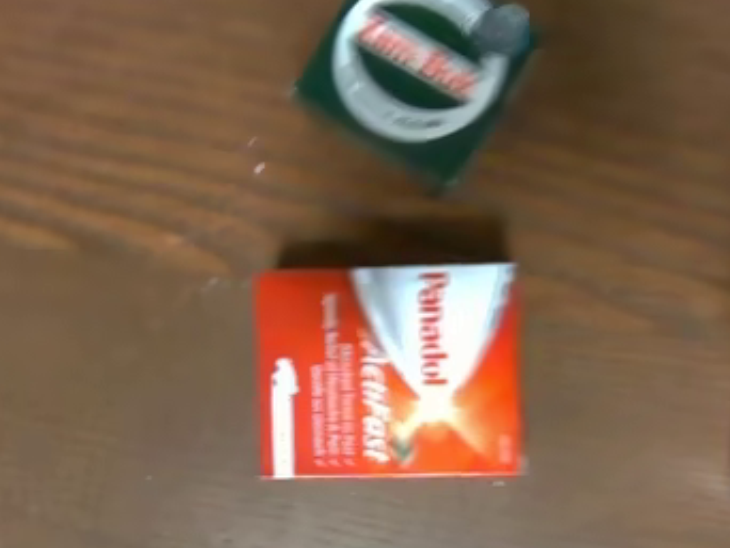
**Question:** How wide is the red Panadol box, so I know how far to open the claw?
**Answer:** 8.5 centimetres

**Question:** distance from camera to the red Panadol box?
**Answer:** 22.9 centimetres

